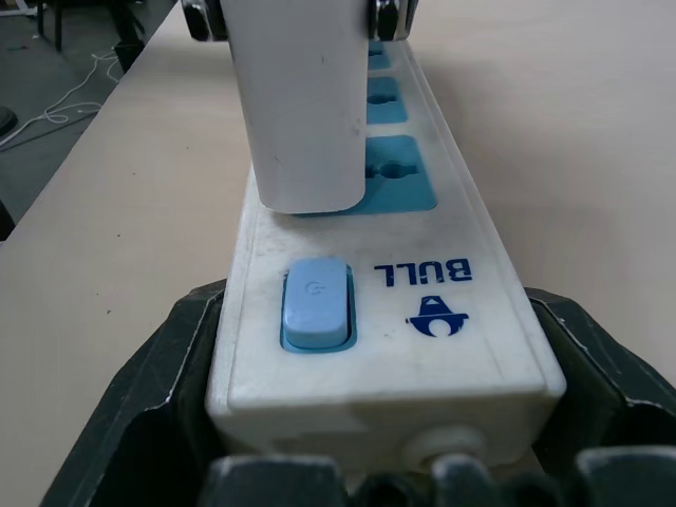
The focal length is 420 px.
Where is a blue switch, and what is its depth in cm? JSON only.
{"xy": [313, 302], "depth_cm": 6.8}
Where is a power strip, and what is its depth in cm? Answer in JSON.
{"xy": [360, 244], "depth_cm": 8.1}
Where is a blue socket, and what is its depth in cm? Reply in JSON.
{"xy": [400, 174], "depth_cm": 10.2}
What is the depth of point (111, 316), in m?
0.12
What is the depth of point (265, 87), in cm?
7.1
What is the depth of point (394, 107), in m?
0.12
